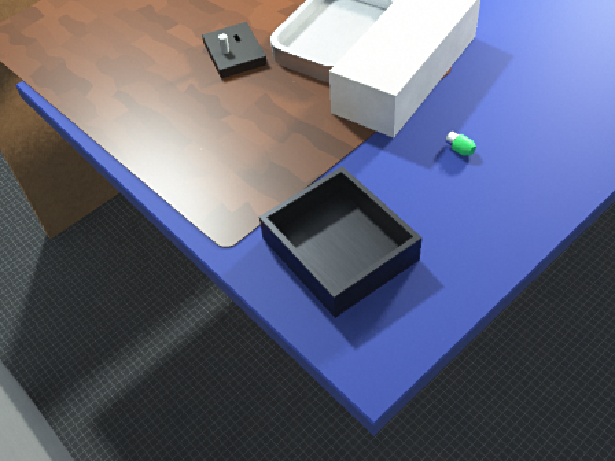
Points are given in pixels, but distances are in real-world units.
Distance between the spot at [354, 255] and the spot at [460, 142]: 20.3cm
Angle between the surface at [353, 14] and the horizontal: 0 degrees
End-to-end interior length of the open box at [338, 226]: 12.0cm
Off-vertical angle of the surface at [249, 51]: 90 degrees
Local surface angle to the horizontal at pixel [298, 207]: 89 degrees
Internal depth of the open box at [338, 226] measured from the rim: 3.5cm
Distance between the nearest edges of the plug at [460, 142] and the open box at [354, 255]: 13.8cm
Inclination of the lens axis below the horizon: 52 degrees
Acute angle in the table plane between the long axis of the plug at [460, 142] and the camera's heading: 40 degrees
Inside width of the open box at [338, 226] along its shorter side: 10.5cm
